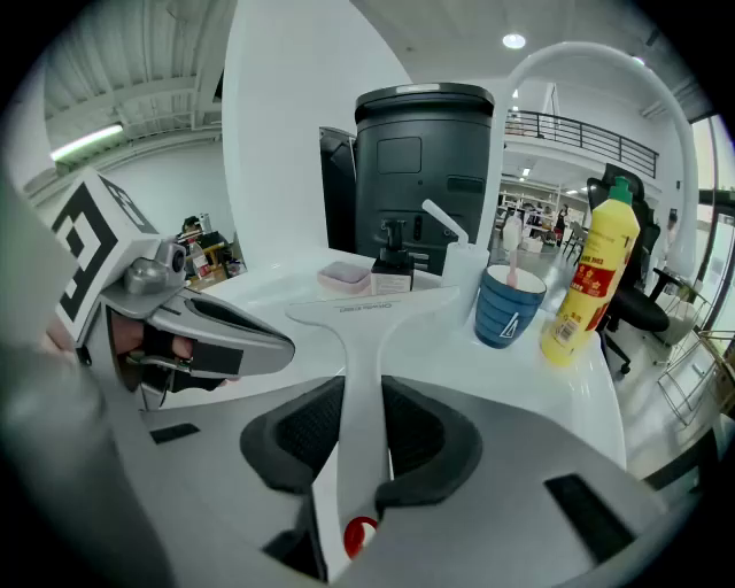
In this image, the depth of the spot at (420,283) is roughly 32.7 cm.
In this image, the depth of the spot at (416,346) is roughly 25.8 cm.
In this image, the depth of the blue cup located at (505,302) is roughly 15.8 cm.
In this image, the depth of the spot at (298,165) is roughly 40.0 cm.
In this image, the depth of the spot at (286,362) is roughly 12.5 cm.
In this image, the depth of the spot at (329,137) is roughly 69.8 cm.
